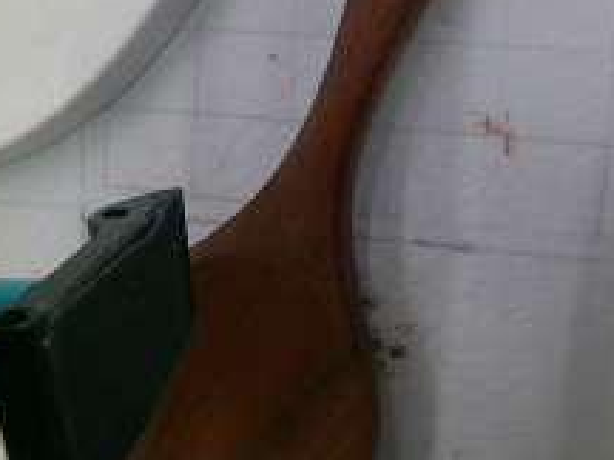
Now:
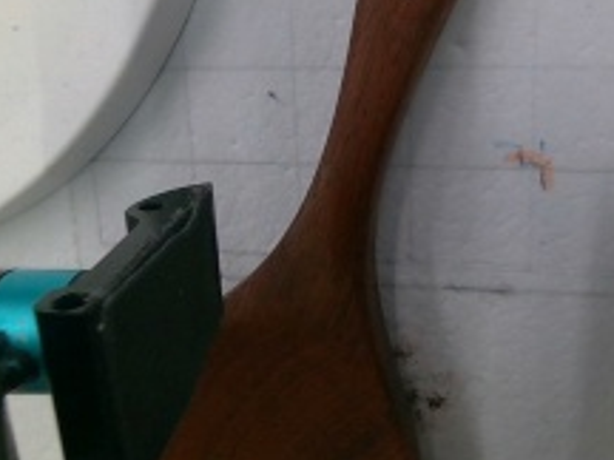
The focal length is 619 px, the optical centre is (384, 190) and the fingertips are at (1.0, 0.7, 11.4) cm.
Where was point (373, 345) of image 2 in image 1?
[345, 294]
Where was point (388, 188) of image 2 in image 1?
[367, 147]
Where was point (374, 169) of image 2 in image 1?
[356, 121]
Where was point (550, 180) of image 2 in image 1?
[513, 147]
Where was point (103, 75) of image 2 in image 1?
[124, 28]
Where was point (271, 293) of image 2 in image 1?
[254, 230]
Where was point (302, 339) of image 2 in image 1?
[280, 274]
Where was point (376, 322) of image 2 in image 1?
[349, 272]
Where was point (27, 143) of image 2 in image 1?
[50, 83]
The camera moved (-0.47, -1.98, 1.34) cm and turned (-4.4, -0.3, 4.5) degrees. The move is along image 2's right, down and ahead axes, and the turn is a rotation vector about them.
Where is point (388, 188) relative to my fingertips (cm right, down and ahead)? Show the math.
In image 1: (367, 147)
Lens distortion: small
With the camera's turn undone = (367, 147) rotated by (4.4, 0.3, -4.5) degrees = (365, 100)
Parallax in y = 100 − 188 = -88 px
Pixels from centre = 100 − 190 = -90 px
Depth = (focal length × move down − pixels from centre × move ahead) ÷ parallax = (619 × (-1.98) − (-90) × 1.34) ÷ (-88) = (-1225.62 − (-120.6)) ÷ (-88) = -1105.02 ÷ (-88) = 12.6 cm
Right of the camera = (x − centre x) × depth ÷ focal length = (388 − 384) × 12.6 ÷ 619 = 0.1 cm
Down from the camera = (y − centre y) × depth ÷ focal length = (188 − 190) × 12.6 ÷ 619 = 0.0 cm
From the fingertips = (right, down, depth) − fingertips = (0.1, 0.0, 12.6) − (1.0, 0.7, 11.4) = (-0.9, -0.7, 1.2) cm
Is that point where the fingertips would close? maybe
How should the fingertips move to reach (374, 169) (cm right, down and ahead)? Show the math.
In image 1: (356, 121)
Lens distortion: small
With the camera's turn undone = (356, 121) rotated by (4.4, 0.3, -4.5) degrees = (352, 75)
Parallax in y = 75 − 169 = -94 px
Pixels from centre = 75 − 190 = -115 px
Depth = (focal length × move down − pixels from centre × move ahead) ÷ parallax = (619 × (-1.98) − (-115) × 1.34) ÷ (-94) = (-1225.62 − (-154.1)) ÷ (-94) = -1071.52 ÷ (-94) = 11.4 cm
Right of the camera = (x − centre x) × depth ÷ focal length = (374 − 384) × 11.4 ÷ 619 = -0.2 cm
Down from the camera = (y − centre y) × depth ÷ focal length = (169 − 190) × 11.4 ÷ 619 = -0.4 cm
From the fingertips = (right, down, depth) − fingertips = (-0.2, -0.4, 11.4) − (1.0, 0.7, 11.4) = (-1.2, -1.1, 0.0) cm
Is that point where the fingertips would close? maybe
